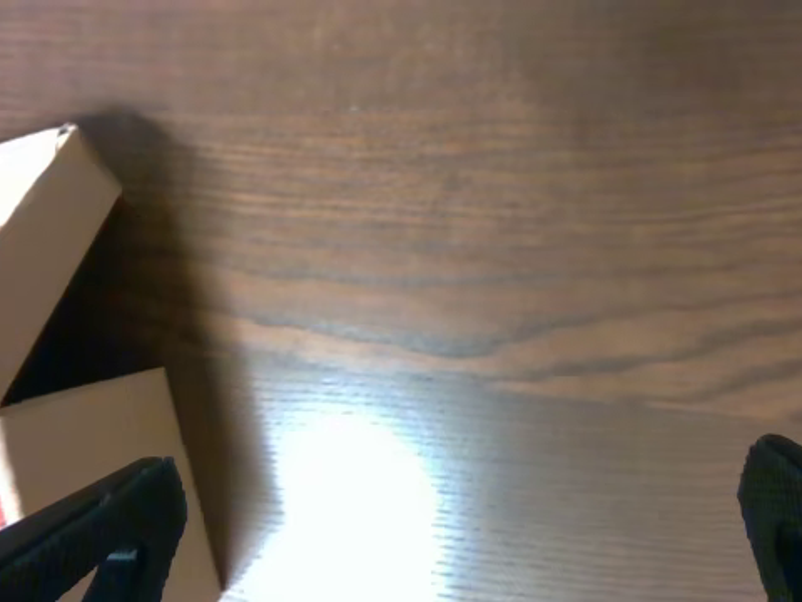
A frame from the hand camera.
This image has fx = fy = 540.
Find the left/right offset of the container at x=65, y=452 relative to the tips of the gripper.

About 158 mm left.

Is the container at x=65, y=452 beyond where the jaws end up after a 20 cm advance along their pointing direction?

No

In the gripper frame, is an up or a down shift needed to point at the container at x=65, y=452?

You'd move down.

